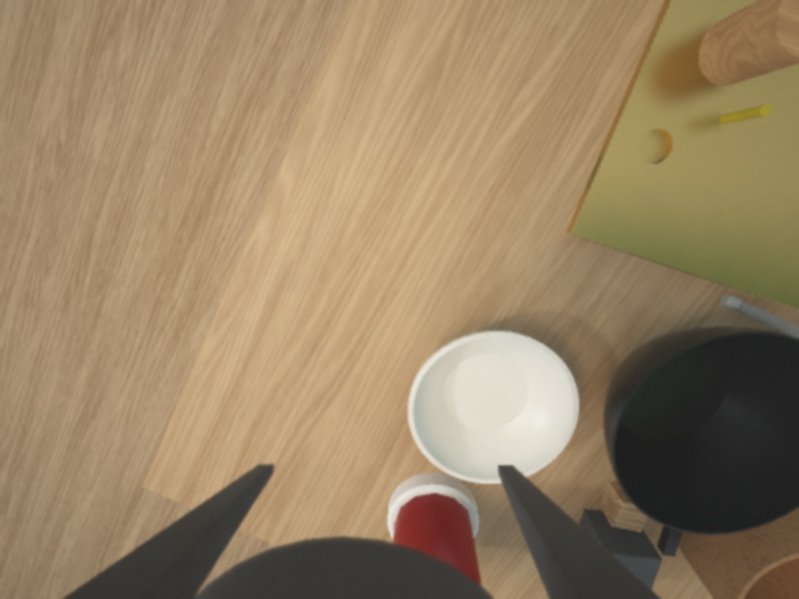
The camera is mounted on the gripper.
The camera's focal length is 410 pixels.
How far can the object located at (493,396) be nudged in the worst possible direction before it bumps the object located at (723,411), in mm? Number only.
19
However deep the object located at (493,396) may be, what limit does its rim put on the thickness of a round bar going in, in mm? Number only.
134
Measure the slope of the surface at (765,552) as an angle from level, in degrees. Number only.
90
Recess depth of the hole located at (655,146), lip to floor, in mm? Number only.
8
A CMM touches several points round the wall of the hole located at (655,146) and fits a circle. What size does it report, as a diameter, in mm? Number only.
26
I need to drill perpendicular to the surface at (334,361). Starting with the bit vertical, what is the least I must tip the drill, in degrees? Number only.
0
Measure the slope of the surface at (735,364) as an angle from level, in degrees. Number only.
58
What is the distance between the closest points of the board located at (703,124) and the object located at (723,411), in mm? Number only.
40
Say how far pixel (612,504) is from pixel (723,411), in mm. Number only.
133
